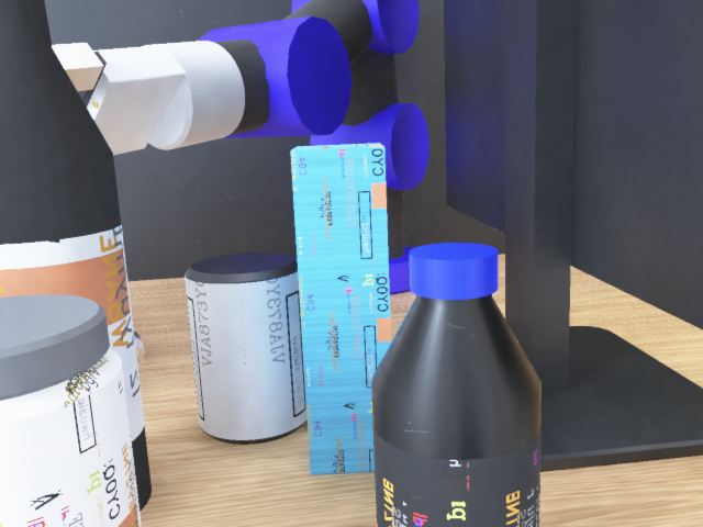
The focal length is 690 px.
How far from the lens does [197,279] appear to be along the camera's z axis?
418 mm

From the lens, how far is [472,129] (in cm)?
64.9

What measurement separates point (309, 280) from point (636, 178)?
0.593 ft

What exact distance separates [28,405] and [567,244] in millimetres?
344

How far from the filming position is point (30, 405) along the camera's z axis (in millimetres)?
198

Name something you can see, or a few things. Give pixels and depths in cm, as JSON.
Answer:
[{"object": "bottle", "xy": [456, 403], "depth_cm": 21.8}, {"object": "box", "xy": [342, 296], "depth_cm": 37.1}, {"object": "can", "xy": [247, 346], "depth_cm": 41.7}]

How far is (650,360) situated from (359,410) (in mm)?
256

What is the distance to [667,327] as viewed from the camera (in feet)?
2.04

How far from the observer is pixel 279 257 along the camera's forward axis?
0.46m

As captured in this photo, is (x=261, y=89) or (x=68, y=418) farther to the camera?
(x=261, y=89)

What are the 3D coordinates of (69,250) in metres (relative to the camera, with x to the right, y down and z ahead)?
(-0.129, -0.006, 0.317)

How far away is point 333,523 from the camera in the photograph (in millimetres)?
347

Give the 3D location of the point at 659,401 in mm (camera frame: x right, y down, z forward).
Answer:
(199, 89, 447)

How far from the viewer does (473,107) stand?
641mm

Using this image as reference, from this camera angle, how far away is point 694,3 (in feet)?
1.00

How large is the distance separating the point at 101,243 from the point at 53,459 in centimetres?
14.9

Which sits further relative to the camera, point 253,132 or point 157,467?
point 253,132

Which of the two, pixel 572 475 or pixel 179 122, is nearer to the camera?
pixel 572 475
